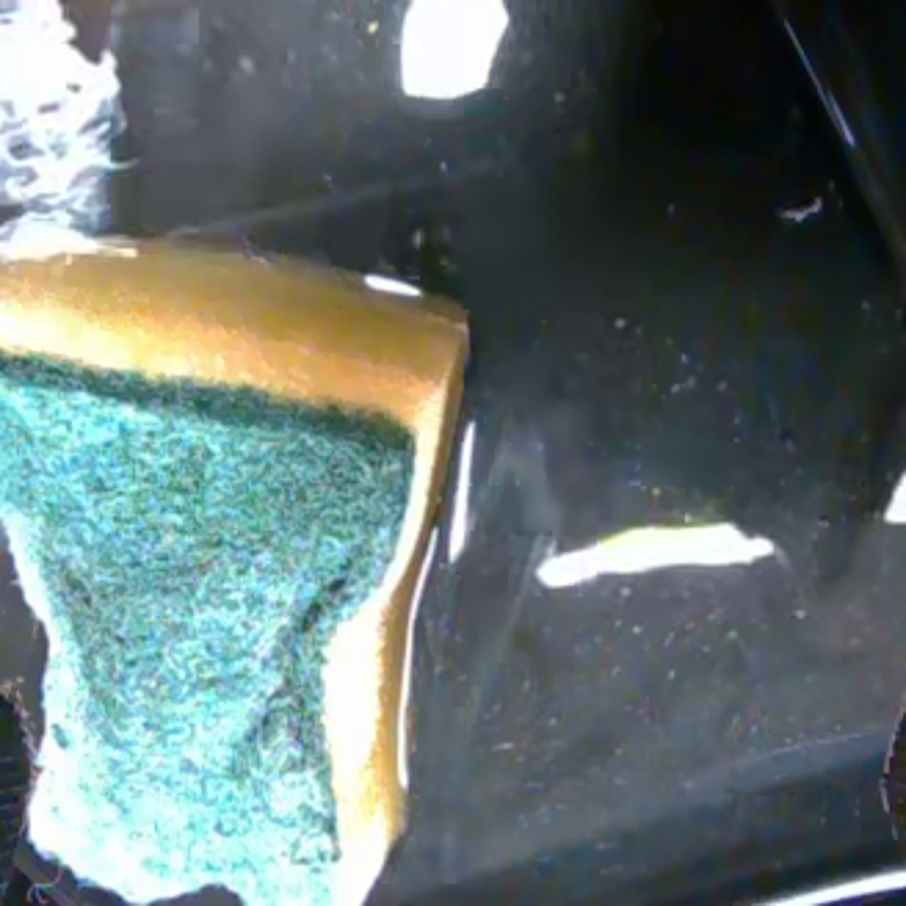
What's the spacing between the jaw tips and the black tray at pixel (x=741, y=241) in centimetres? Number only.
6.4

